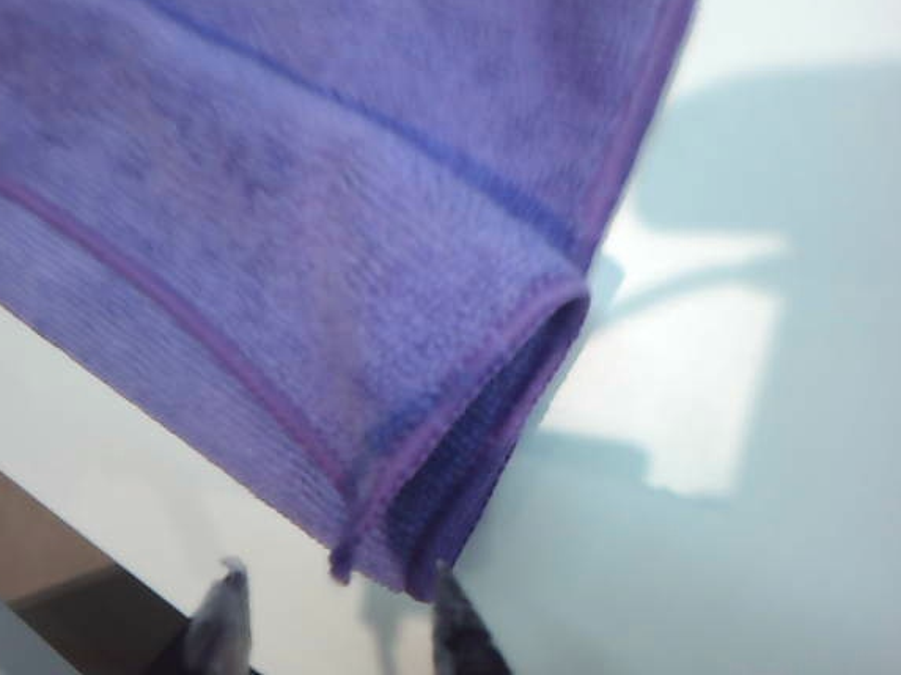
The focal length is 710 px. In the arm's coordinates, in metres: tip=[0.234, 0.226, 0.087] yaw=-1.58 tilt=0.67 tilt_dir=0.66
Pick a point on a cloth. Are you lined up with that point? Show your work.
Cloth: pixel (293, 172)
Spot straight below the gripper: (476, 481)
Offset right in the picture ≈ -0.039 m
Offset up in the picture ≈ 0.060 m
Picture right, in the arm's axes = (cos(yaw), sin(yaw)) = (cos(-1.58), sin(-1.58)) = (-0.009, -1.000)
Picture up, in the arm's axes = (-sin(yaw), cos(yaw)) = (1.000, -0.009)
Move = offset right · picture right + offset up · picture up = -0.039 · (-0.009, -1.000) + 0.060 · (1.000, -0.009) = (0.060, 0.038) m
New position = tip + move = (0.234, 0.226) + (0.060, 0.038) = (0.294, 0.264) m
Distance to move = √(0.060² + 0.038²) = 0.071 m
Lined up (within 0.02 m)? 0.071 ≥ 0.02, so no
